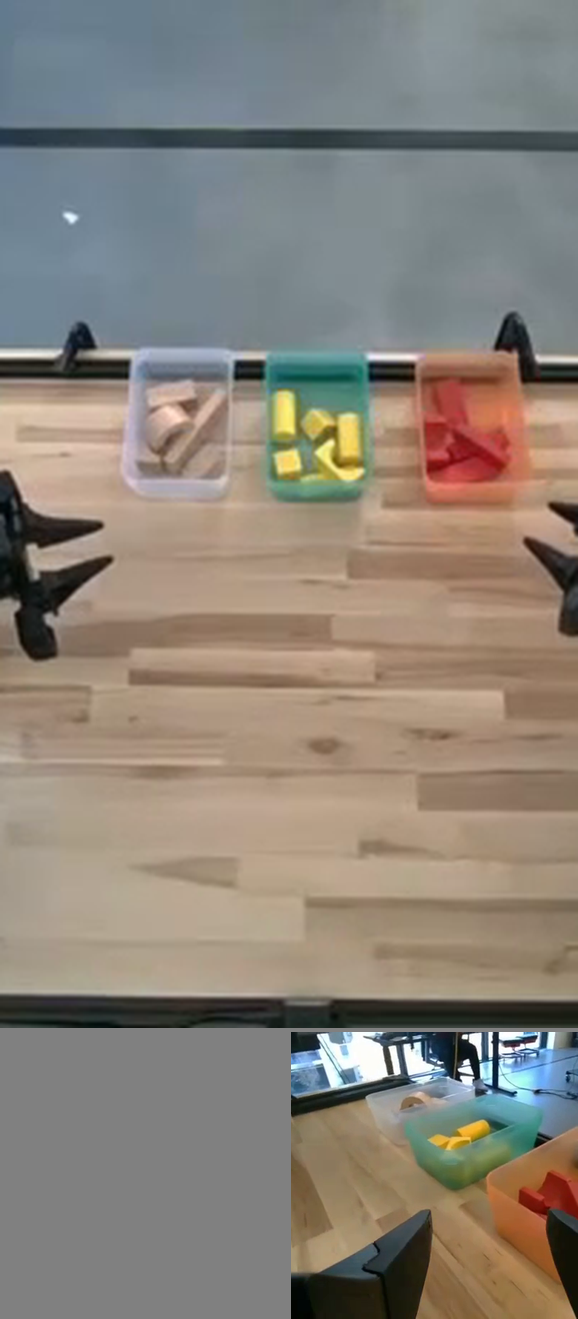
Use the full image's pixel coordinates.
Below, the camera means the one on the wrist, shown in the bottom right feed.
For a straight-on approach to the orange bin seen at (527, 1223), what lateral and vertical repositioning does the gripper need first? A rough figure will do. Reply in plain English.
0.04 m right and 0.06 m down in the end effector's frame.
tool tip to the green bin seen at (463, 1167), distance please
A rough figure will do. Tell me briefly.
About 0.23 m from the green bin seen at (463, 1167).
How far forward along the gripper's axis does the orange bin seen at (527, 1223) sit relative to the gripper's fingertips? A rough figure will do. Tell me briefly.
0.10 m ahead.
